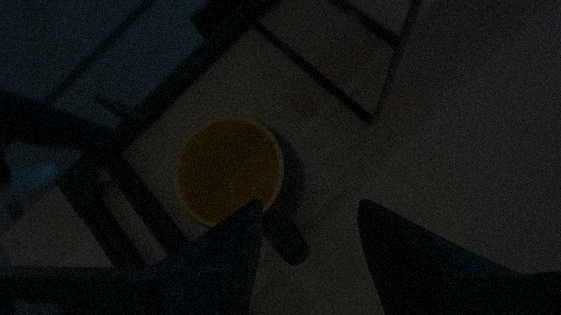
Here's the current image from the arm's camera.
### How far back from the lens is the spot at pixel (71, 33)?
The camera is 143.0 centimetres from the spot at pixel (71, 33).

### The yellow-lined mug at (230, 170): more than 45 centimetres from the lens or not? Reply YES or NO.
NO

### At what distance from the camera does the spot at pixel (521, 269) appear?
About 25.5 centimetres.

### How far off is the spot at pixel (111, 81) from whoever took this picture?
130.7 centimetres from the camera.

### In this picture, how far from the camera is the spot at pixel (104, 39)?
About 138.9 centimetres from the camera.

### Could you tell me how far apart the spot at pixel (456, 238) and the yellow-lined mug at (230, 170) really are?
It's about 23.1 centimetres.

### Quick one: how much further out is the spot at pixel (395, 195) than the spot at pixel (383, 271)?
20.5 centimetres more distance.

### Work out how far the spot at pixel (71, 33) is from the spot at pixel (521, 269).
It comes to 189.8 centimetres.

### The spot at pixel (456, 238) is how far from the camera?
Roughly 27.0 centimetres.

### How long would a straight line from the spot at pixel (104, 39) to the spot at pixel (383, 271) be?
Looks like 171.5 centimetres.

